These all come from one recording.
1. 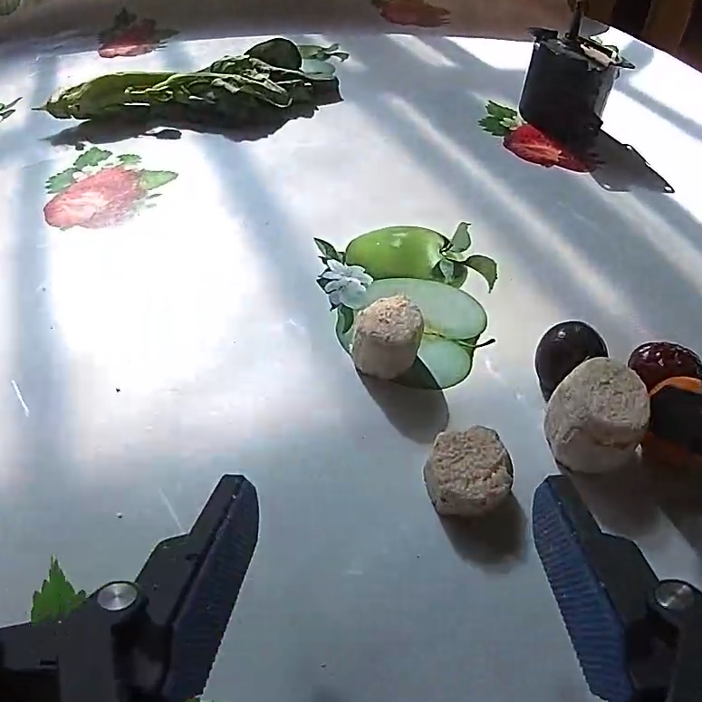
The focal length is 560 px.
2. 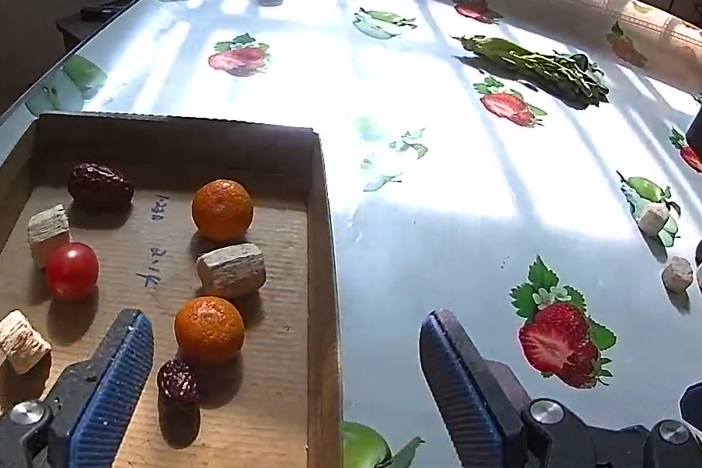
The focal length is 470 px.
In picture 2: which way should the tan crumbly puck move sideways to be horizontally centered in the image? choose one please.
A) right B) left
A
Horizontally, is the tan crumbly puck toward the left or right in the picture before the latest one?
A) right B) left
A
